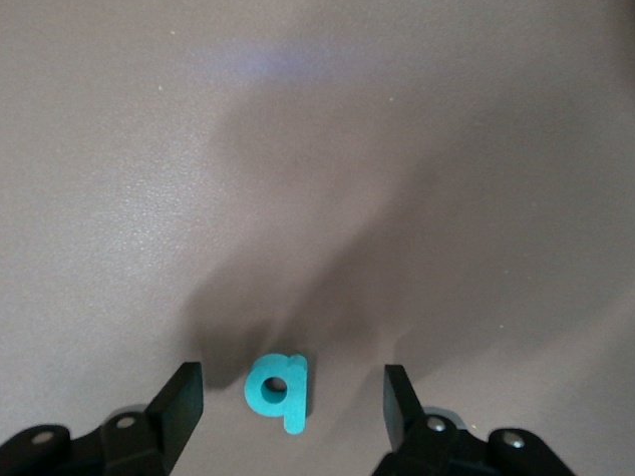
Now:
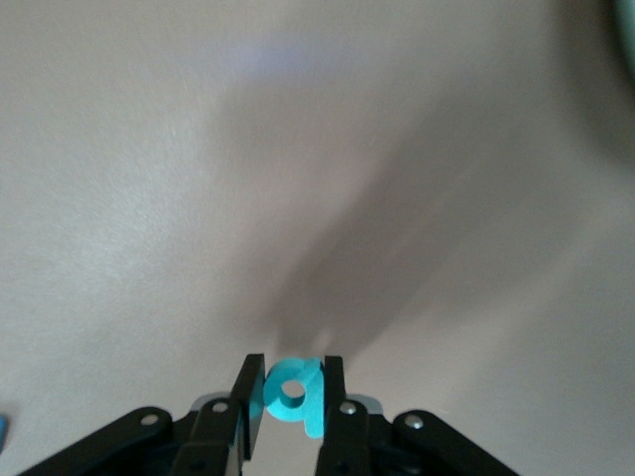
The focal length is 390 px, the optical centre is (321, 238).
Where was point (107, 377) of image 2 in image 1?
[86, 371]
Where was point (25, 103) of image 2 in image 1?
out of view
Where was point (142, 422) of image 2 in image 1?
on the gripper
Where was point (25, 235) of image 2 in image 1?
out of view
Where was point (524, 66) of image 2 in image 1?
[574, 11]
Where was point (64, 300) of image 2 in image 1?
[39, 281]
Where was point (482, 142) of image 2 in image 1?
[520, 104]
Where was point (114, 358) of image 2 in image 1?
[94, 349]
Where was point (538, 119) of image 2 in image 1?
[590, 76]
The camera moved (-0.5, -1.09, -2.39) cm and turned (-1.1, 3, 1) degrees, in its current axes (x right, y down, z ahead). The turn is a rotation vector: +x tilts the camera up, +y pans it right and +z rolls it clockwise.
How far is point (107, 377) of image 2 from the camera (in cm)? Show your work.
In image 1: (86, 371)
Lens distortion: small
Without the rotation = (86, 371) rotated by (1.1, -3, -1) degrees = (61, 371)
Parallax in x = 61 − 107 = -46 px
Pixels from centre = 61 − 321 = -260 px
Depth = (focal length × move right − pixels from centre × move ahead) / parallax = (390 × (-0.5) − (-260) × (-2.39)) / (-46) = (-195 − 621.4) / (-46) = -816.4 / (-46) = 17.7 cm
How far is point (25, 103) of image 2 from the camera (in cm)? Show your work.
In image 1: out of view, so can't triangulate
Estimated depth ≈ 14.8 cm
